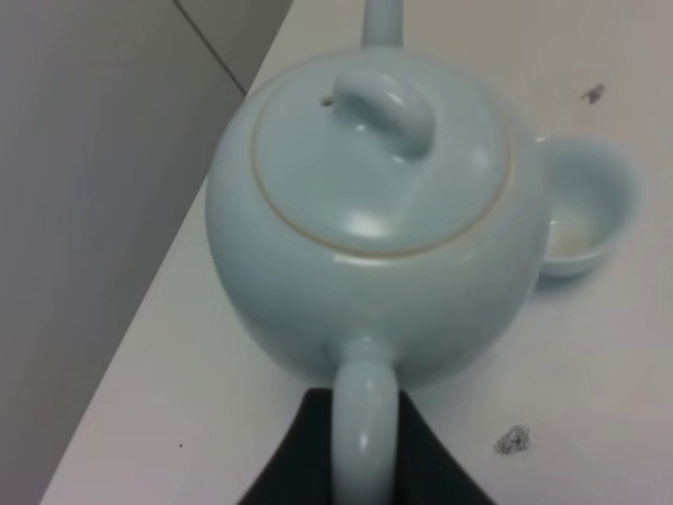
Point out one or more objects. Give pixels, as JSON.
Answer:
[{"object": "teapot", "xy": [369, 210]}]

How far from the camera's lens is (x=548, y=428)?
237 mm

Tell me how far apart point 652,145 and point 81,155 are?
12.83 inches

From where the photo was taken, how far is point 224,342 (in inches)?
11.95

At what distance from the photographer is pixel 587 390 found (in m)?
0.238

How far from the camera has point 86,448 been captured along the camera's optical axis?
0.305m

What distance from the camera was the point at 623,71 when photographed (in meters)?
0.293

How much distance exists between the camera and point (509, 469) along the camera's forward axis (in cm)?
23.5

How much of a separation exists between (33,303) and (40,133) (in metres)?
0.104

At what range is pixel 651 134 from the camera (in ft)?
0.895

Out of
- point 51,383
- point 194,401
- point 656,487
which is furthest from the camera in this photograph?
point 51,383

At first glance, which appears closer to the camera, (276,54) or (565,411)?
(565,411)

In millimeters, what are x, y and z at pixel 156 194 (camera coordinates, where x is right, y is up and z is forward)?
(-128, 41, 456)

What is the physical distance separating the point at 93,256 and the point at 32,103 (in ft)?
0.331

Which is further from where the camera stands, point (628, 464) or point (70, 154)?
point (70, 154)

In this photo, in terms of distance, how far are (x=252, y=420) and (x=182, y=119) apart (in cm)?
25.3

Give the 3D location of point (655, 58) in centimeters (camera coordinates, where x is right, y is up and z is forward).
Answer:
(14.3, 8.7, 29.0)

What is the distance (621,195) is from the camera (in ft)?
0.816
